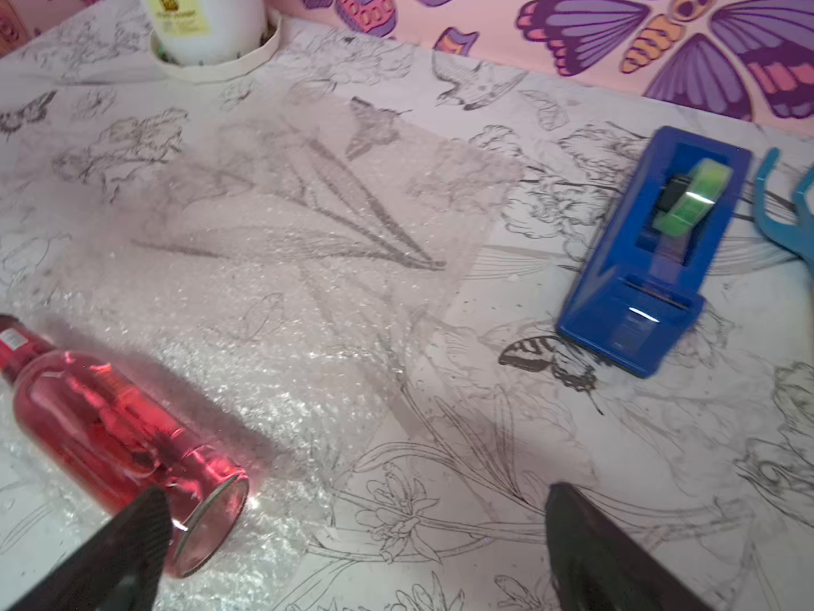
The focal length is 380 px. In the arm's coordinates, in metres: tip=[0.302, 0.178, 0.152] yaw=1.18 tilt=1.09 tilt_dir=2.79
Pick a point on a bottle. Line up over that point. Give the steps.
Bottle: pixel (116, 440)
Where the gripper would land: (378, 551)
Error right in the image ≈ -0.136 m
Error up in the image ≈ 0.044 m
Image right, in the arm's axes = (cos(yaw), sin(yaw)) = (cos(1.18), sin(1.18)) = (0.381, 0.925)
Image up, in the arm's axes = (-sin(yaw), cos(yaw)) = (-0.925, 0.381)
Move = error right × image right + error up × image up = -0.136 × (0.381, 0.925) + 0.044 × (-0.925, 0.381) = (-0.093, -0.109) m
Target = tip + move = (0.302, 0.178) + (-0.093, -0.109) = (0.209, 0.069) m
Length of the move = √((-0.093)² + (-0.109)²) = 0.143 m
Lined up before the move (within 0.02 m)? 0.143 ≥ 0.02, so no
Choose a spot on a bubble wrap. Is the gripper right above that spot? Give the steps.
Bubble wrap: pixel (260, 275)
Where the gripper would land: (378, 551)
Error right in the image ≈ -0.089 m
Error up in the image ≈ 0.175 m
Image right, in the arm's axes = (cos(yaw), sin(yaw)) = (cos(1.18), sin(1.18)) = (0.381, 0.925)
Image up, in the arm's axes = (-sin(yaw), cos(yaw)) = (-0.925, 0.381)
Move = error right × image right + error up × image up = -0.089 × (0.381, 0.925) + 0.175 × (-0.925, 0.381) = (-0.196, -0.016) m
Target = tip + move = (0.302, 0.178) + (-0.196, -0.016) = (0.106, 0.162) m
Length of the move = √((-0.196)² + (-0.016)²) = 0.197 m
Lined up (within 0.02 m)? 0.197 ≥ 0.02, so no
